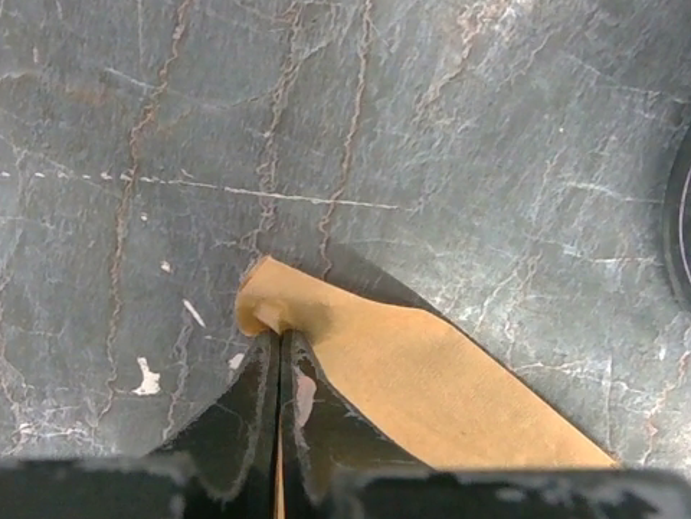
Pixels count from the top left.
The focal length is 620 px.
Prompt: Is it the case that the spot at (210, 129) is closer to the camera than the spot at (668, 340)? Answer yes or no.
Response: Yes.

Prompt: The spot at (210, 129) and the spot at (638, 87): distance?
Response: 3.6 in.

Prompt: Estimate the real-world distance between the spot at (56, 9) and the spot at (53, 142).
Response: 1.1 in.

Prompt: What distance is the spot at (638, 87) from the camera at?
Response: 5.4 in.

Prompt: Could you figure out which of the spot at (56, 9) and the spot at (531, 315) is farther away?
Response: The spot at (531, 315).

